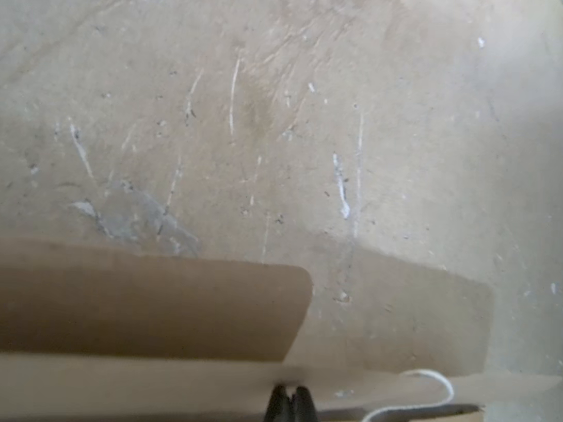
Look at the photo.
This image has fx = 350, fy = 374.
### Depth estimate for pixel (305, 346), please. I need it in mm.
132

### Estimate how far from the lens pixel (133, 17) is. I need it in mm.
113

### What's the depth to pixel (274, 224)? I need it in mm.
131

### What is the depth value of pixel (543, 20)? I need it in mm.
267

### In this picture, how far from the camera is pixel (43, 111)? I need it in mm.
99

